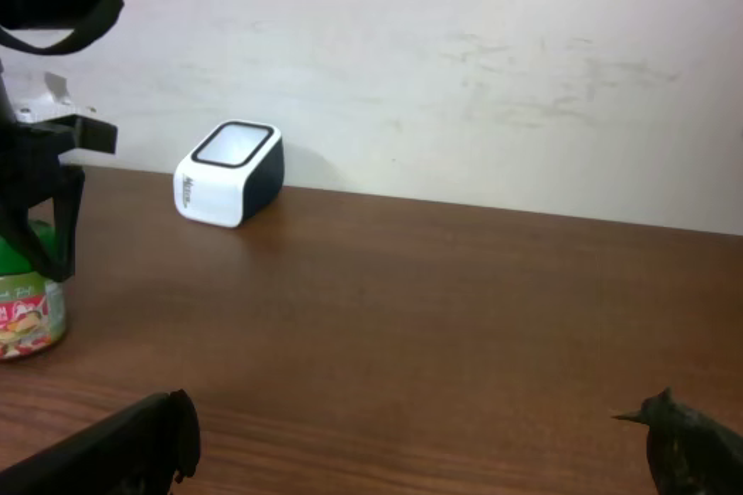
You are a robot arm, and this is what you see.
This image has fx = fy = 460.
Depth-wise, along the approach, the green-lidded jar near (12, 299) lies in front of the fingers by 18 centimetres.
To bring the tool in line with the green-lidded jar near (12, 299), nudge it left.
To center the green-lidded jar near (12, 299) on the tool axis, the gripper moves 26 centimetres to the left and 8 centimetres down.
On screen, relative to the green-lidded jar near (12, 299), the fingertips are lower.
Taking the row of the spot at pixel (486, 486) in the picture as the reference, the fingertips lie above it.
